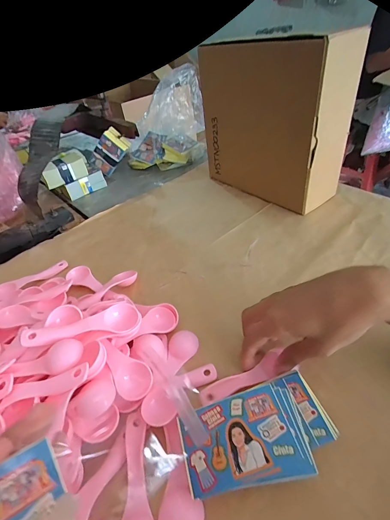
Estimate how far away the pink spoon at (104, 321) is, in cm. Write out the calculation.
Edges: (25, 347), (140, 313)
Real span across the view ≈ 12.4 cm
Apparent span = √((140 − 25)² + (347 − 313)²) = 120 px
Focal length ≈ 280 px
Distance = focal length × real span / apparent span = 280 × 12.4 / 120 = 28.9 cm
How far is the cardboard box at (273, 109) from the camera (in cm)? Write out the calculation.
Edges: (301, 37), (301, 215)
Real span across the view ≈ 32.4 cm
Apparent span = 215 − 37 = 178 px
Distance = focal length × real span / apparent span = 280 × 32.4 / 178 = 51.0 cm
